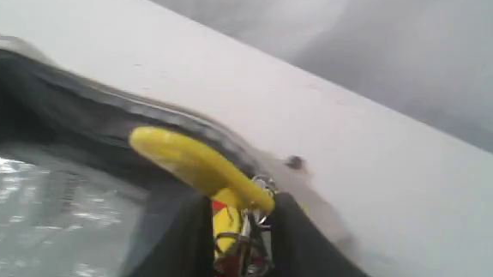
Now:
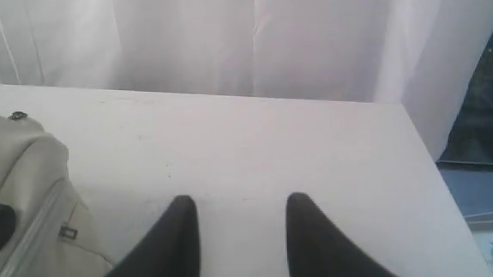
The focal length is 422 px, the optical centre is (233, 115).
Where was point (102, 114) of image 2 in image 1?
[295, 101]
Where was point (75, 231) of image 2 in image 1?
out of view
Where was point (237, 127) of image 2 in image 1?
[432, 174]
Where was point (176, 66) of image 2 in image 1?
[377, 66]
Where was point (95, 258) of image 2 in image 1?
out of view
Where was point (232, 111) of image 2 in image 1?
[428, 148]
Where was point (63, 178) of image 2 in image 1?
out of view
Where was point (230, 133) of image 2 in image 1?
[423, 179]
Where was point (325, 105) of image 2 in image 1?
out of view
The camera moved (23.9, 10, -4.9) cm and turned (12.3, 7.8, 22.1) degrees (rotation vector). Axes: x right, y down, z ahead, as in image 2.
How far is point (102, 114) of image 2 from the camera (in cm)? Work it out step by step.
In image 1: (295, 101)
Lens distortion: small
With the camera's turn undone = (295, 101) rotated by (-12.3, -7.8, -22.1) degrees = (246, 178)
Parallax in x = 246 − 102 = 144 px
Pixels from centre = 246 − 233 = 13 px
Depth = (focal length × move right − pixels from centre × move ahead) ÷ parallax = (422 × 23.9 − 13 × (-4.9)) ÷ 144 = (10085.8 − (-63.7)) ÷ 144 = 10149.5 ÷ 144 = 70.5 cm
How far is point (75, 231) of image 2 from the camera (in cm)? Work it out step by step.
In image 1: out of view, so can't triangulate
Estimated depth ≈ 42.0 cm
